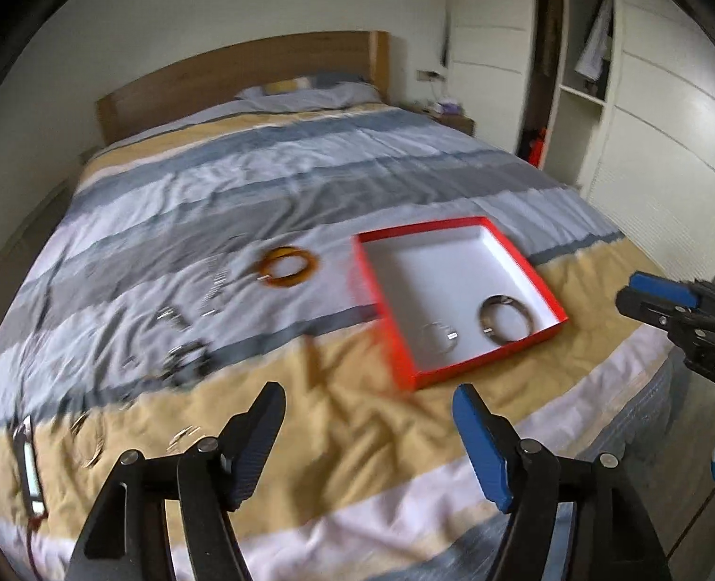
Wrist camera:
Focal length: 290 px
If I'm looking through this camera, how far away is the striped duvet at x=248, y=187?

About 0.594 m.

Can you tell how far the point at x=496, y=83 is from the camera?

About 1.280 m.

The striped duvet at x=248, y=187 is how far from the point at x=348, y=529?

About 0.641 m.

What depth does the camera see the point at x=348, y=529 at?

About 0.171 m.

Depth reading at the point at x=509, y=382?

About 0.255 m.

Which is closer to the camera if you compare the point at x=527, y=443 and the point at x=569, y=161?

The point at x=527, y=443.

